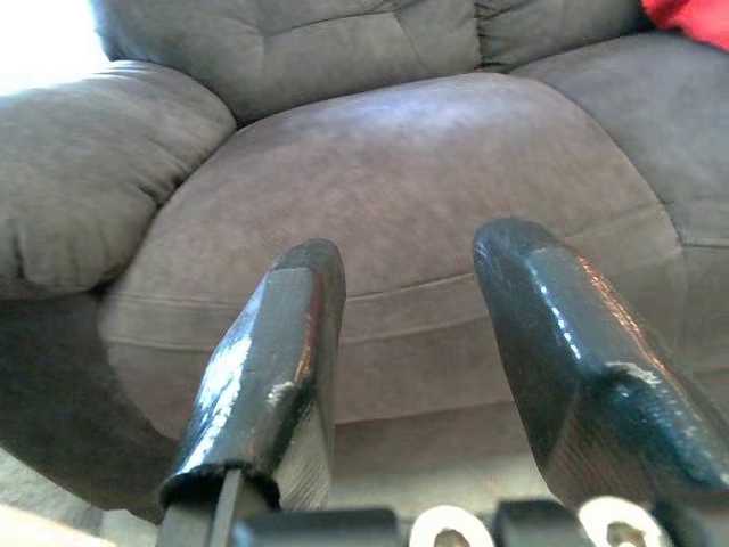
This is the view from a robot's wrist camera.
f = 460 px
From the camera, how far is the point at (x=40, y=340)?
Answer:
43.0 cm
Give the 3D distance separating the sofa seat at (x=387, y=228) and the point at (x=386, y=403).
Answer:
17.1 cm
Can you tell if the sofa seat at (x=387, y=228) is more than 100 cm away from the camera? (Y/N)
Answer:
N
